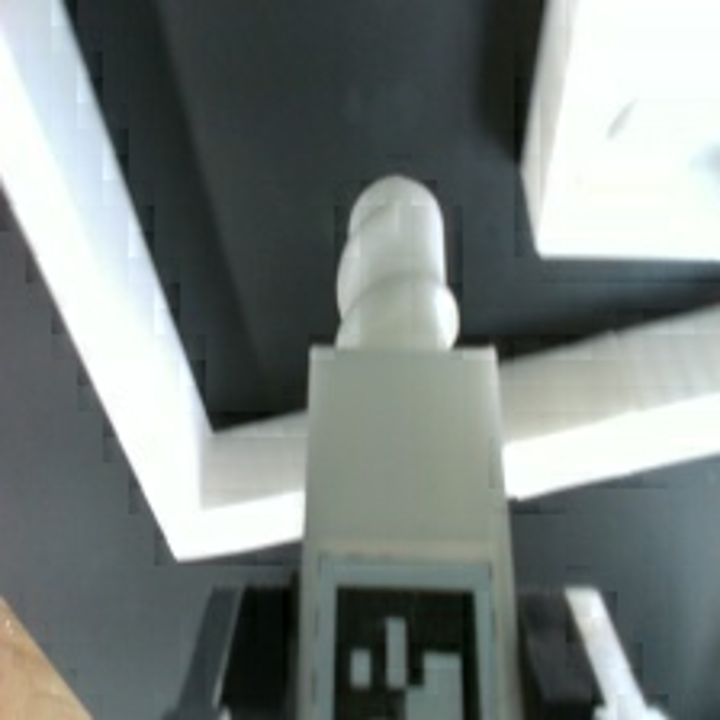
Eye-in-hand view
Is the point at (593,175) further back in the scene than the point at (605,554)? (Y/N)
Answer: N.
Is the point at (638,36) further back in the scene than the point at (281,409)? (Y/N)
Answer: N.
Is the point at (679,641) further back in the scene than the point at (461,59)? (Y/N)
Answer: Y.
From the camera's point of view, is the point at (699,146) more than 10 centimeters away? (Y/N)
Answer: Y.
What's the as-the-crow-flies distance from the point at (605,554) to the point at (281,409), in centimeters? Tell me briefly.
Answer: My estimate is 20.2 centimeters.
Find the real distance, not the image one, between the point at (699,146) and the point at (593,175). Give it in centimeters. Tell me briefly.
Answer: I'd say 5.4 centimeters.
